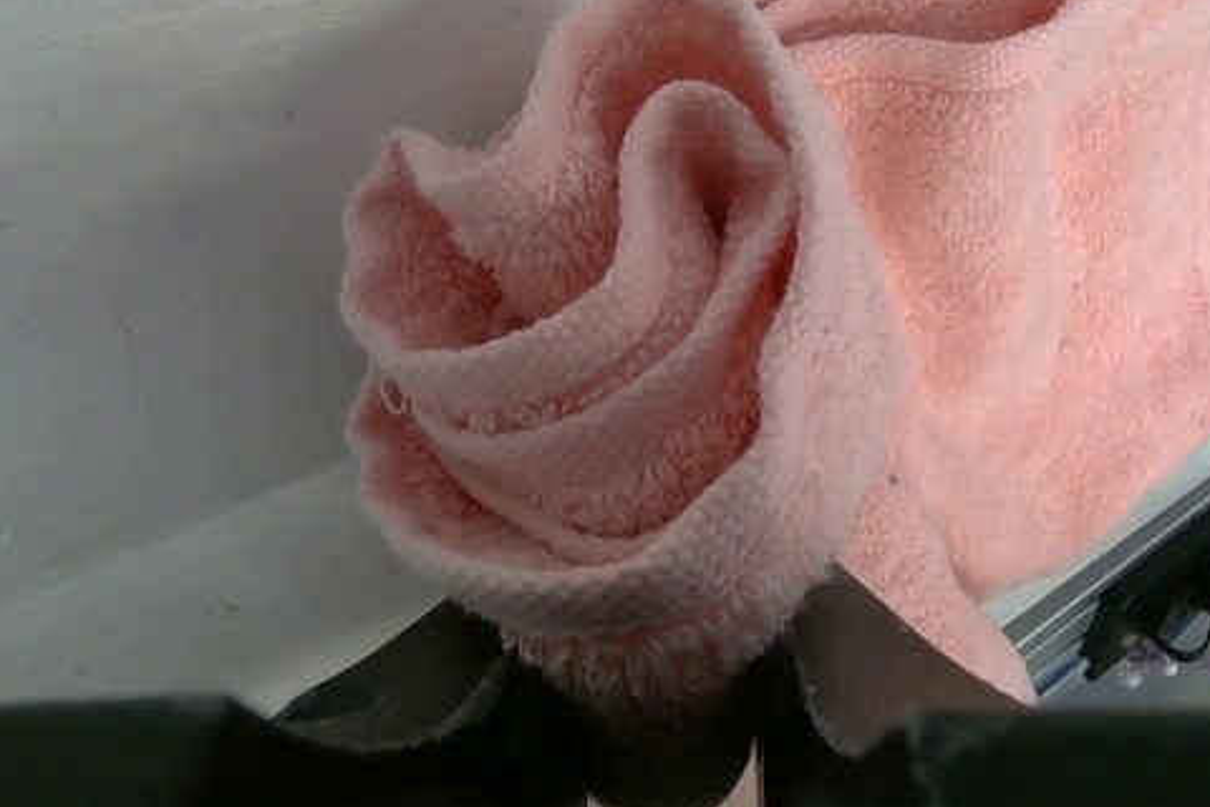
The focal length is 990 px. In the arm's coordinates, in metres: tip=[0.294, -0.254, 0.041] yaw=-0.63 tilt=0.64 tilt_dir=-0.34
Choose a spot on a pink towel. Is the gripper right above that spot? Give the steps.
Pink towel: pixel (843, 255)
Spot straight below the gripper: (585, 371)
Offset right in the picture ≈ -0.001 m
Offset up in the picture ≈ 0.060 m
Picture right, in the arm's axes = (cos(yaw), sin(yaw)) = (cos(-0.63), sin(-0.63)) = (0.808, -0.589)
Picture up, in the arm's axes = (-sin(yaw), cos(yaw)) = (0.589, 0.808)
Move = offset right * picture right + offset up * picture up = -0.001 * (0.808, -0.589) + 0.060 * (0.589, 0.808) = (0.035, 0.049) m
New position = tip + move = (0.294, -0.254) + (0.035, 0.049) = (0.329, -0.205) m
Distance to move = sqrt(0.035^2 + 0.049^2) = 0.060 m
Lined up (within 0.02 m)? 0.060 >= 0.02, so no
